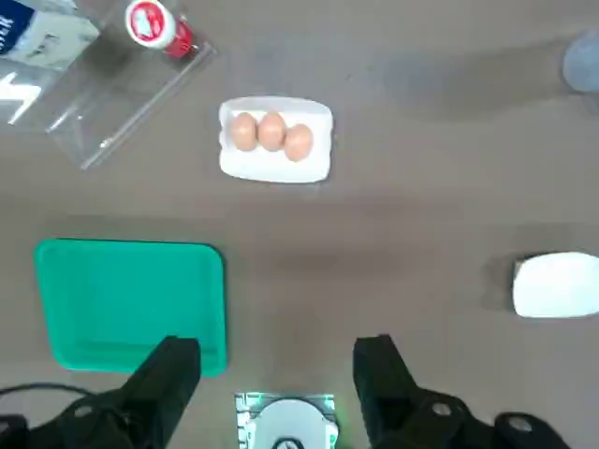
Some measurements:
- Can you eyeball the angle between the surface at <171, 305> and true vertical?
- 88°
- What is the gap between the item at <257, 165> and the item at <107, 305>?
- 129 millimeters
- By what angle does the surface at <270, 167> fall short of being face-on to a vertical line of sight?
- 21°
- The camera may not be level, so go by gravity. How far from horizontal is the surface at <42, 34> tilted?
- 86°
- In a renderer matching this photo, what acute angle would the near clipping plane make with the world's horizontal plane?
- 16°
